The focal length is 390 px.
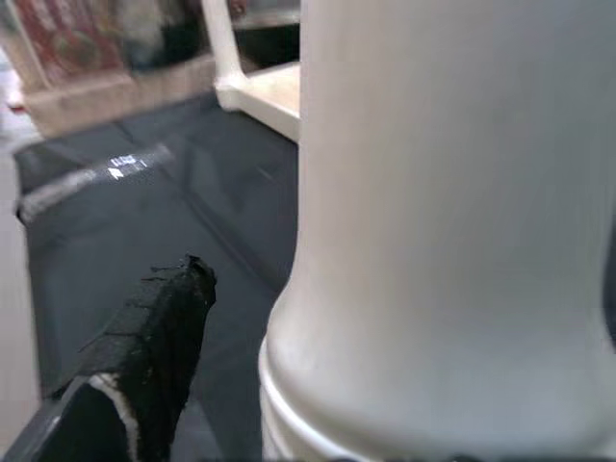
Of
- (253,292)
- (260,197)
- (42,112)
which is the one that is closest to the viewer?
(253,292)

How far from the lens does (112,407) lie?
60 millimetres

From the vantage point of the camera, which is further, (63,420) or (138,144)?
(138,144)

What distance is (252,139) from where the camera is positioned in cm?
49.2

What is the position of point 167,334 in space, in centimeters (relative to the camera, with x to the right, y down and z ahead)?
(-2.7, 2.0, 7.4)

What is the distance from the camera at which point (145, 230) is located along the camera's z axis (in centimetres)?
34.4

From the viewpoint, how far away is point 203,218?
1.142ft

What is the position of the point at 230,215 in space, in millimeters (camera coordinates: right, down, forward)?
(-70, -13, 347)

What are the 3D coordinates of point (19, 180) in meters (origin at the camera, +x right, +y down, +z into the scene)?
(-0.361, -0.061, 0.486)

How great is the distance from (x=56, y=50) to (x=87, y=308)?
820 millimetres

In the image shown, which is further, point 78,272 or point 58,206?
point 58,206

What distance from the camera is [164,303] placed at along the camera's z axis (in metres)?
0.075

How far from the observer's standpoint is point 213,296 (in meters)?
0.103

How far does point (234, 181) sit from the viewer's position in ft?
1.313

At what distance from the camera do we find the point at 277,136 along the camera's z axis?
1.616ft

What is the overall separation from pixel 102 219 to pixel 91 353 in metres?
0.347

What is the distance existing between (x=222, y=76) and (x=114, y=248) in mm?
348

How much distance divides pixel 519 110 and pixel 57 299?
311 mm

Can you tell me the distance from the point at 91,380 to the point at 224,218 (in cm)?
29.0

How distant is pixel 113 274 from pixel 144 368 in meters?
0.263

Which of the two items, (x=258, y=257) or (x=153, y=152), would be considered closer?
(x=258, y=257)

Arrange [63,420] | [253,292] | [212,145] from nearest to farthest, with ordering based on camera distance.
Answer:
[63,420], [253,292], [212,145]

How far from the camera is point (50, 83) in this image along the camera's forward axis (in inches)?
33.88
